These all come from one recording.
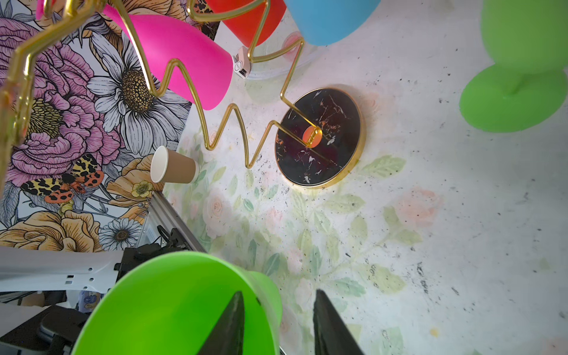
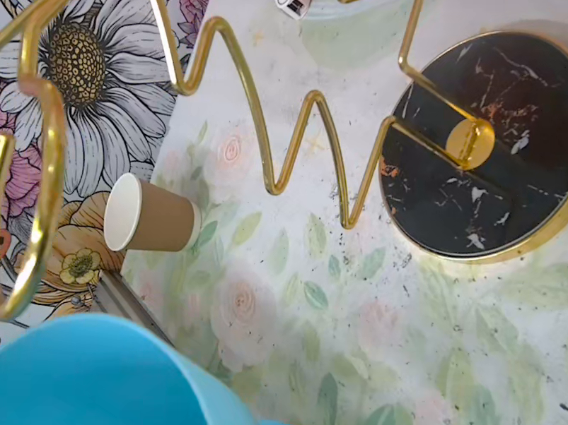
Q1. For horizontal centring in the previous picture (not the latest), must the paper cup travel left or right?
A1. Right.

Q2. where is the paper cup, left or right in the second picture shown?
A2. Left.

